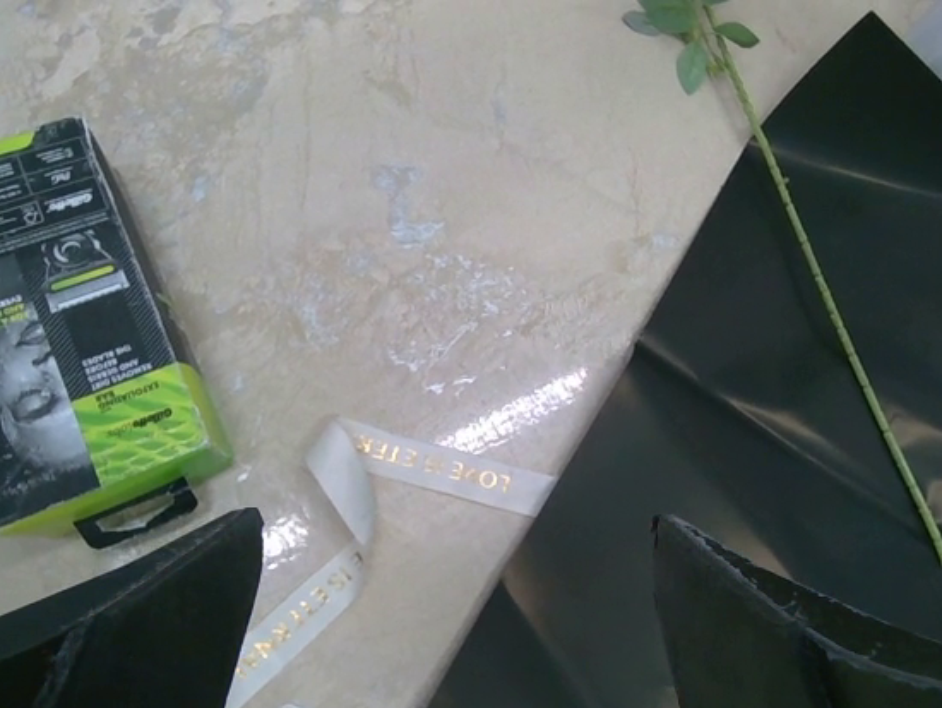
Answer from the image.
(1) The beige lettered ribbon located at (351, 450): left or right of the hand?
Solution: Left.
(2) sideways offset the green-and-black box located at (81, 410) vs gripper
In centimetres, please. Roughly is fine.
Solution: 18 cm left.
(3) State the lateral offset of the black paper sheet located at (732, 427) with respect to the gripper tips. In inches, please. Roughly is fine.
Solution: 6 in right.
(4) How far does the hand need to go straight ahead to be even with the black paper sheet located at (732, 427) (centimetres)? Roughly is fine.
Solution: 18 cm.
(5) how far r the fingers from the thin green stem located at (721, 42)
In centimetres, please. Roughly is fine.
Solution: 43 cm.
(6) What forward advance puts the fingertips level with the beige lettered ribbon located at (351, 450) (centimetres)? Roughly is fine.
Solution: 14 cm.
